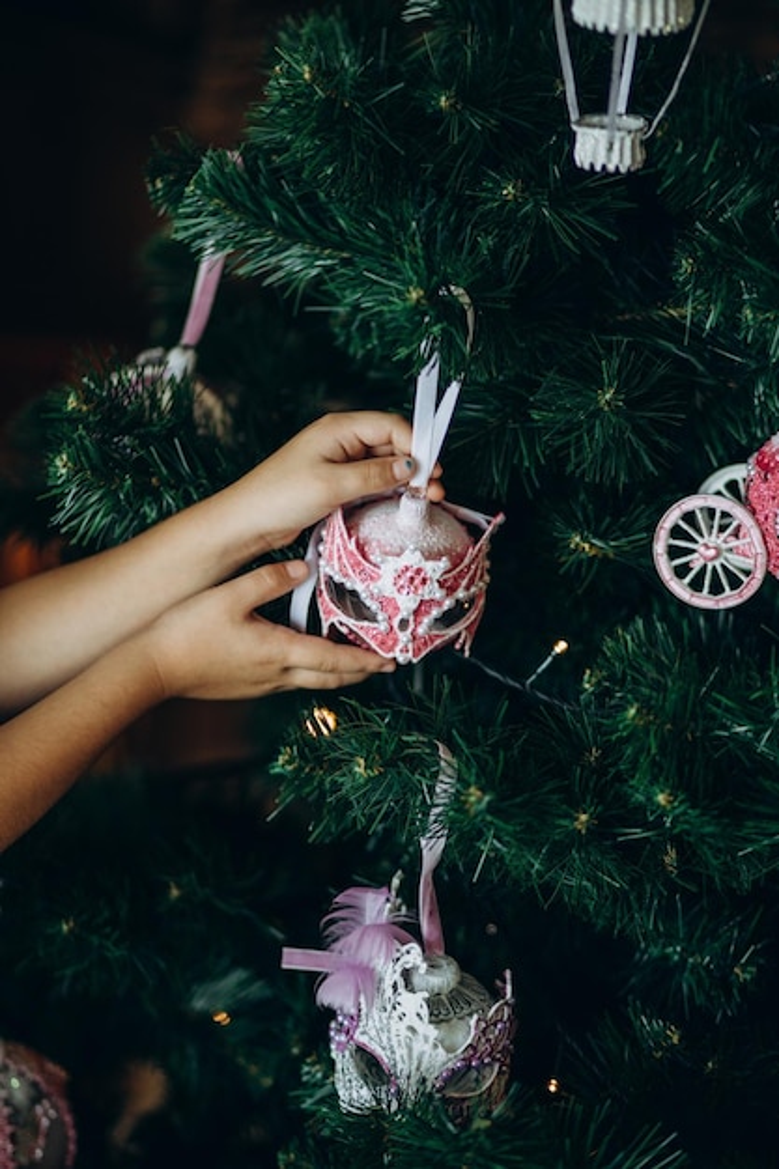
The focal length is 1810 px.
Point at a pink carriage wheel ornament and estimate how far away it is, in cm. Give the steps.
Pixel: (710, 551)
Edge pixels: (673, 505), (748, 598)
Apparent size = sqrt((748 - 673)^2 + (598 - 505)^2) = 119 px
True size: about 6.0 cm
Depth = focal length * true size / apparent size = 1810 * 6.0 / 119 = 91.3 cm
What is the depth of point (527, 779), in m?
0.885
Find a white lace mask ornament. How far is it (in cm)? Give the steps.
Pixel: (410, 1001)
Edge pixels: (443, 751), (454, 1121)
Apparent size = sqrt((454 - 443)^2 + (1121 - 751)^2) = 370 px
True size: about 19.2 cm
Depth = focal length * true size / apparent size = 1810 * 19.2 / 370 = 93.9 cm
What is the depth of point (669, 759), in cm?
85.9
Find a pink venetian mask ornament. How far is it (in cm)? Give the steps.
Pixel: (404, 555)
Edge pixels: (378, 652), (438, 357)
Apparent size = sqrt((438 - 378)^2 + (652 - 357)^2) = 301 px
True size: about 15.6 cm
Depth = focal length * true size / apparent size = 1810 * 15.6 / 301 = 93.8 cm
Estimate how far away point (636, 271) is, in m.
0.994
